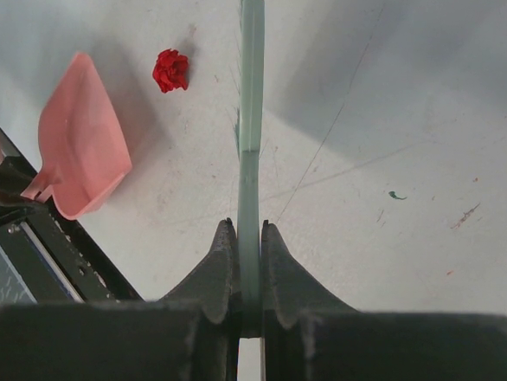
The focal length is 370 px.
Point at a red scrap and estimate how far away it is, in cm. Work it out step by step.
Position in the image: (173, 65)
Endpoints: (170, 49), (170, 90)
Apparent size = 90 - 49 = 41 px
Real size ≈ 3.7 cm
Distance = focal length · real size / apparent size = 370 · 3.7 / 41 = 33.4 cm
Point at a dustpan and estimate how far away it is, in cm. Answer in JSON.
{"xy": [84, 151], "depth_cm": 42.1}
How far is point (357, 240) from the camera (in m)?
0.28
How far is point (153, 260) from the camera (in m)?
0.40
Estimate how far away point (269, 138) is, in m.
0.32
